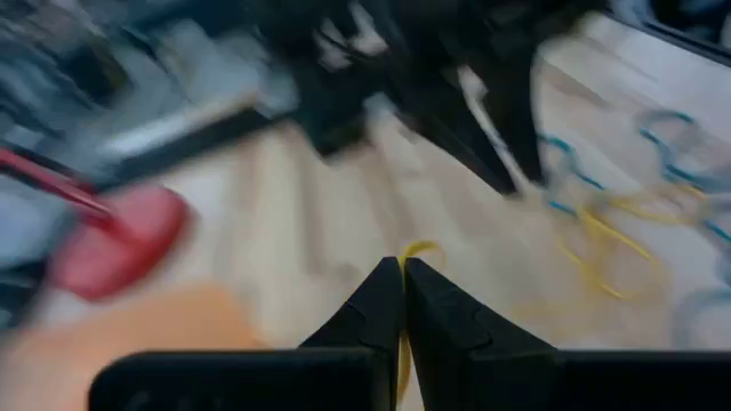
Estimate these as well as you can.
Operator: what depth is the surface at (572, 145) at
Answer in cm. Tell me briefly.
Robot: The surface at (572, 145) lies at roughly 31.3 cm from the camera.
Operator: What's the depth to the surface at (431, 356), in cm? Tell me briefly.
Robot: From the viewpoint of this photo, the surface at (431, 356) is 7.6 cm away.
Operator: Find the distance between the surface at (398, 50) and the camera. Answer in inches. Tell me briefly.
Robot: The surface at (398, 50) appears at a camera distance of 7.4 in.
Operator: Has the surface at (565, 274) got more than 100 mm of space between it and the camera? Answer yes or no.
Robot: Yes.
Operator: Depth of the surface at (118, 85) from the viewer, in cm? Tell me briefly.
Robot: The surface at (118, 85) has a depth from the camera of 332.4 cm.
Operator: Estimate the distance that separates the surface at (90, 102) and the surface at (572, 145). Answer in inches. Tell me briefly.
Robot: The surface at (90, 102) and the surface at (572, 145) sit about 162.4 in from each other.
